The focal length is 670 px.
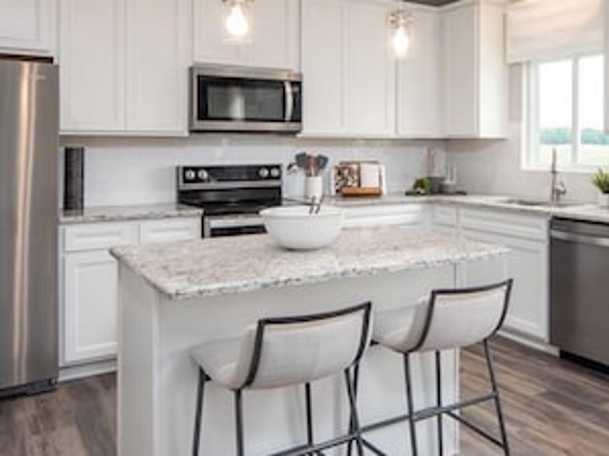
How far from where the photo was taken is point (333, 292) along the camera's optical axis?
2.47 meters

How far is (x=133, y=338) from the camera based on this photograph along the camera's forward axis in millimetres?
2504

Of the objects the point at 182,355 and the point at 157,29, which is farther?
the point at 157,29

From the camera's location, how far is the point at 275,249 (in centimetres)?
257

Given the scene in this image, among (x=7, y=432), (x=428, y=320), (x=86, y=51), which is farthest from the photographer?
(x=86, y=51)

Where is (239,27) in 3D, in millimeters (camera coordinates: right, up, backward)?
(-221, 717, -2432)

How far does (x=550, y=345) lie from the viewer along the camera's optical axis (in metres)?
4.02

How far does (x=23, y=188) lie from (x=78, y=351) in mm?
959

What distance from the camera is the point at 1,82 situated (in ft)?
11.9

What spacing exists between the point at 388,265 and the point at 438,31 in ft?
11.9

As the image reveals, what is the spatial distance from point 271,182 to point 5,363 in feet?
6.63

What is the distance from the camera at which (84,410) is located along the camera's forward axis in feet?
12.0

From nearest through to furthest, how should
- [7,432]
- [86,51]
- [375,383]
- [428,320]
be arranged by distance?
[428,320]
[375,383]
[7,432]
[86,51]

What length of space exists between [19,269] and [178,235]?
2.80 feet

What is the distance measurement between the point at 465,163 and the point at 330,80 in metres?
1.41

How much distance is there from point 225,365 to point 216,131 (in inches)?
104

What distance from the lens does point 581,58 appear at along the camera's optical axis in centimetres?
442

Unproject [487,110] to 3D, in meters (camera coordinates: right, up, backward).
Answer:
(1.40, 0.89, -4.90)

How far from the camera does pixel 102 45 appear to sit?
4237 mm

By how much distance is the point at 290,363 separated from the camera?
1956 millimetres

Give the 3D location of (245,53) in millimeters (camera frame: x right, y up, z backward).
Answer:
(-377, 1179, -4606)

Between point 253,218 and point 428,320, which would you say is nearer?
point 428,320

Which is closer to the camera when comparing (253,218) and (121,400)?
(121,400)
